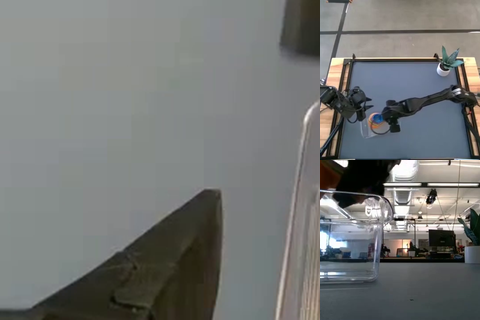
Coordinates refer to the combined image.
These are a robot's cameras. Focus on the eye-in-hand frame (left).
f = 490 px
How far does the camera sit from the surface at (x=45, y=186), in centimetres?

39.9 centimetres.

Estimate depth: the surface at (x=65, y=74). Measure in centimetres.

44.3 centimetres.

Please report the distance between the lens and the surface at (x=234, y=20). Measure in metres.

0.455 metres.

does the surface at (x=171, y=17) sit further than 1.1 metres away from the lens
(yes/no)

No.

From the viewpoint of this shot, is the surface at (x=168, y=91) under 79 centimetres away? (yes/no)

Yes.

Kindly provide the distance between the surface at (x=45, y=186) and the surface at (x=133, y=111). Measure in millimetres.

91 millimetres.

